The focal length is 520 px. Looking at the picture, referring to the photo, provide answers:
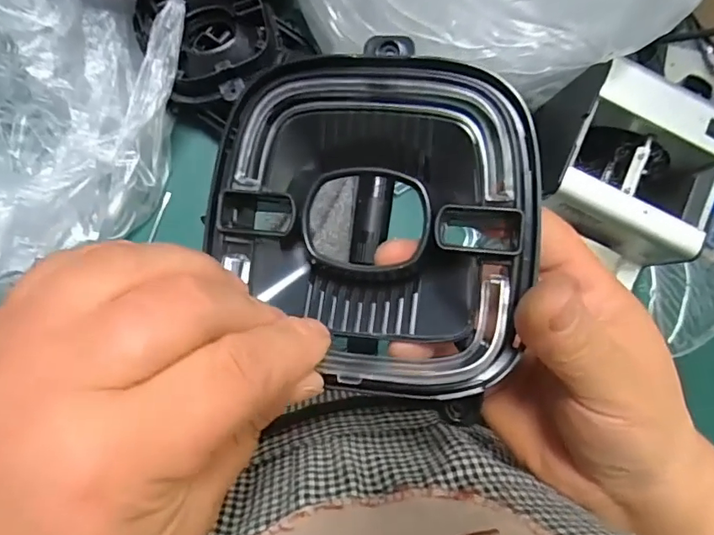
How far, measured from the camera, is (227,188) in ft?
0.648

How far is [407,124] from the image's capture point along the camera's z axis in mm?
192

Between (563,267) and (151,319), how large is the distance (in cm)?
15.6

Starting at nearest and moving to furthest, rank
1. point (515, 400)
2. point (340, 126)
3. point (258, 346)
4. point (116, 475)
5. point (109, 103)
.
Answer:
point (116, 475) → point (258, 346) → point (340, 126) → point (515, 400) → point (109, 103)

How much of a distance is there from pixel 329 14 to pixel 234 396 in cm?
35.6

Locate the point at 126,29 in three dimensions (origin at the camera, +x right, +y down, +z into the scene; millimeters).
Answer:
(-204, -211, 469)

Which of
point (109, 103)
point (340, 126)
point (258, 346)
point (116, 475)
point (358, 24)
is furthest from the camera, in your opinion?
point (109, 103)

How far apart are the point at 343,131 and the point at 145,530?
0.142 metres

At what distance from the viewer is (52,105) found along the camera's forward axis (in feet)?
1.433

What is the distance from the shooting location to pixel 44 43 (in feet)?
1.409

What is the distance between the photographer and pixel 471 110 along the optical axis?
0.187 metres

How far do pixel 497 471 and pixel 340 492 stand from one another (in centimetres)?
6.5

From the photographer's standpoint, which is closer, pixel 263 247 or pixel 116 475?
pixel 116 475

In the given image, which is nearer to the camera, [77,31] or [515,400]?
[515,400]

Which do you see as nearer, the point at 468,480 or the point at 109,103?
the point at 468,480

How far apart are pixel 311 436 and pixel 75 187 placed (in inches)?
11.76

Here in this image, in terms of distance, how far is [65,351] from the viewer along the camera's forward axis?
0.431 feet

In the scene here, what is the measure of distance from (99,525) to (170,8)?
0.439 meters

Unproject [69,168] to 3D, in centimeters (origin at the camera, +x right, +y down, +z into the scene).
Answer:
(-23.2, -8.0, 42.6)

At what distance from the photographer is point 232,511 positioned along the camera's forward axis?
8.52 inches

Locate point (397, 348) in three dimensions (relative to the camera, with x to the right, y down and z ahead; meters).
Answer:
(0.015, 0.030, 0.192)

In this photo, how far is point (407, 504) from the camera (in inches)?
7.92

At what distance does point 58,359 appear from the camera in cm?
13.0
